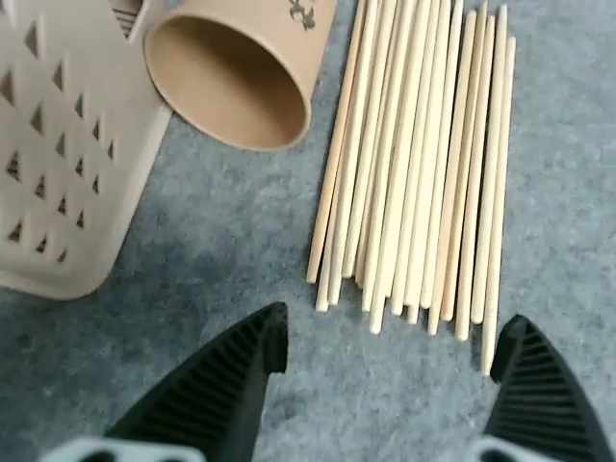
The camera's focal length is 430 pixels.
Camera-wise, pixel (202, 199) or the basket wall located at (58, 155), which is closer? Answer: the basket wall located at (58, 155)
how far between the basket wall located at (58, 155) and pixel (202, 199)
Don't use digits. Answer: seventy-three millimetres
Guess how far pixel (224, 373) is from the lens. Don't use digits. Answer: ninety-seven millimetres
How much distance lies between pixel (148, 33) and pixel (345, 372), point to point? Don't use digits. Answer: one hundred sixty millimetres
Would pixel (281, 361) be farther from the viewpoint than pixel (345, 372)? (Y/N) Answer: N
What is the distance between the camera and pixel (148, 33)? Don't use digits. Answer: one hundred sixty-nine millimetres
